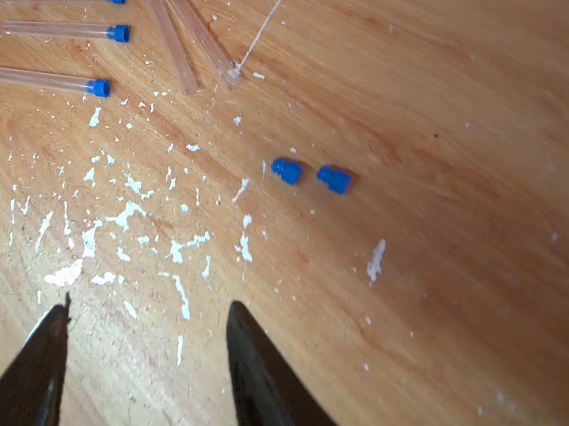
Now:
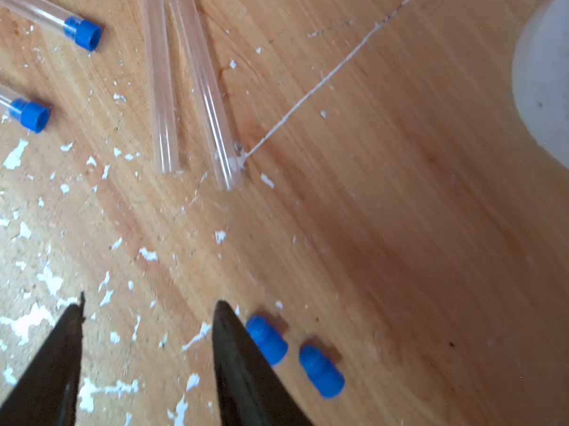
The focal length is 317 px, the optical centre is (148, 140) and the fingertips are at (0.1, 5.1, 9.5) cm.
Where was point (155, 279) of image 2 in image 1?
[201, 161]
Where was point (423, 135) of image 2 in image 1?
[358, 9]
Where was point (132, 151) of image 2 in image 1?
[165, 89]
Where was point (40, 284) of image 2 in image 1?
[127, 189]
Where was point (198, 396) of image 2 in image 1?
[254, 230]
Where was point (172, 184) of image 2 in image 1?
[196, 100]
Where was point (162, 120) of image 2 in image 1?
[179, 65]
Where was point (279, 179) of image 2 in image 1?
[266, 72]
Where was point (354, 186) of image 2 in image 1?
[320, 57]
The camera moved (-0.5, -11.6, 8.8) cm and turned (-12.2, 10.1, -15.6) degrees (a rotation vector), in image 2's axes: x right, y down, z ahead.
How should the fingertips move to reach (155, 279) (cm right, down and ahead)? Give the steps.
In image 1: (201, 161)
Lens distortion: small
Corrected for the turn = (201, 161) rotated by (12.2, -10.1, 15.6) degrees = (147, 100)
Parallax in y = 100 - 279 = -179 px
Pixels from centre = 100 - 140 = -40 px
Depth = (focal length * move down - pixels from centre * move ahead) / parallax = (317 * (-11.6) - (-40) * 8.8) / (-179) = (-3677.2 - (-352)) / (-179) = -3325.2 / (-179) = 18.6 cm
Right of the camera ≈ 0.4 cm
Down from the camera ≈ 7.6 cm
Offset = (right, down, depth) - fingertips = (0.4, 7.6, 18.6) - (0.1, 5.1, 9.5) = (0.3, 2.5, 9.1) cm
Between the fingers? no
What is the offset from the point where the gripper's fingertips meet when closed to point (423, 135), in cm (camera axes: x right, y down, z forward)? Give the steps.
In image 1: (358, 9)
Lens distortion: small, but non-square pixels can throw off triangulation
Depth by eye ≈ 19.5 cm
Right of the camera = (x - centre x) * depth / focal length = (423 - 148) * 19.5 / 317 = 16.9 cm
Down from the camera = (y - centre y) * depth / focal length = (135 - 140) * 19.5 / 317 = -0.3 cm
Offset = (right, down, depth) - fingertips = (16.9, -0.3, 19.5) - (0.1, 5.1, 9.5) = (16.8, -5.4, 10.0) cm
Between the fingers? no
